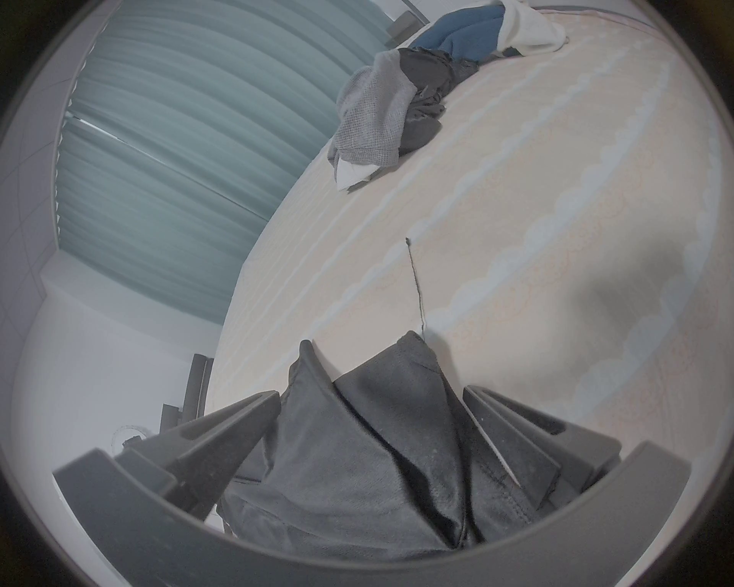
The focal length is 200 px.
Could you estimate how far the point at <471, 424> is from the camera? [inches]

3.2 in.

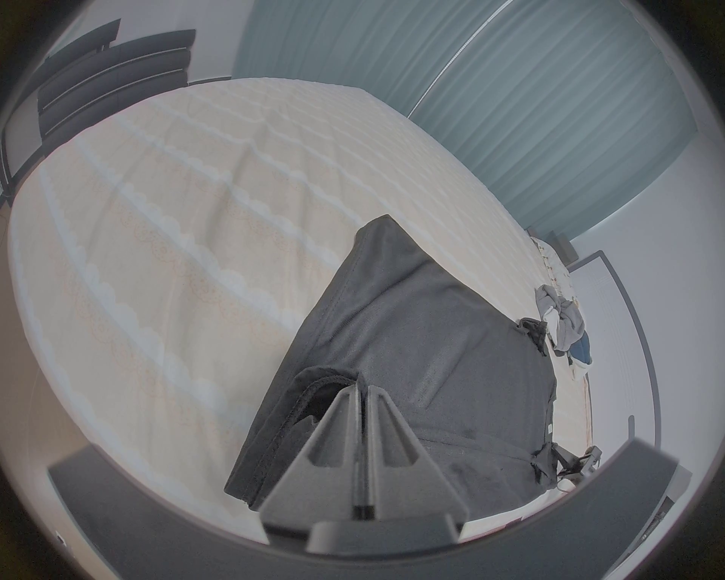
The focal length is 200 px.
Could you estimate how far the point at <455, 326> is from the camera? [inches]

8.9 in.

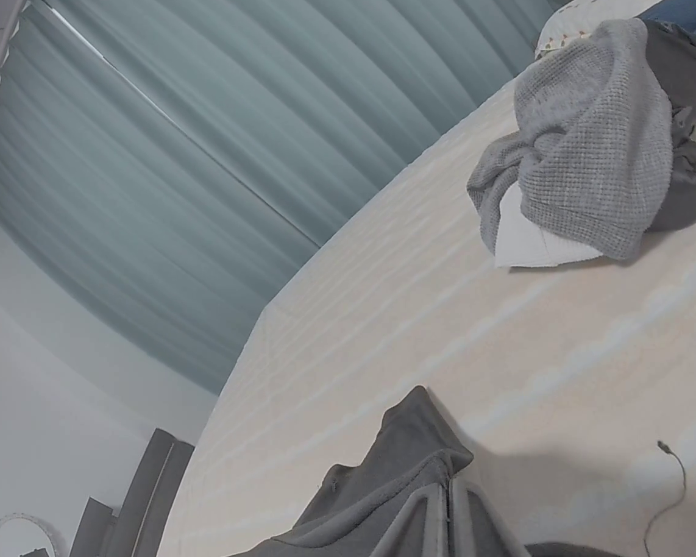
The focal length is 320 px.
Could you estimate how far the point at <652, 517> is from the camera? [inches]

2.6 in.

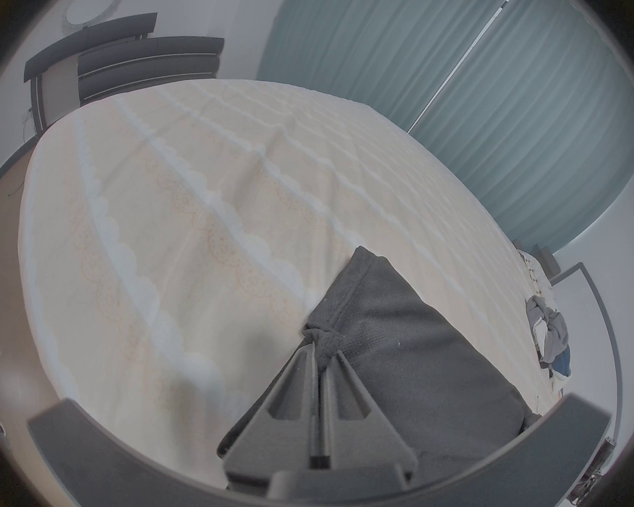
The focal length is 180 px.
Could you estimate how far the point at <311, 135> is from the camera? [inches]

10.4 in.

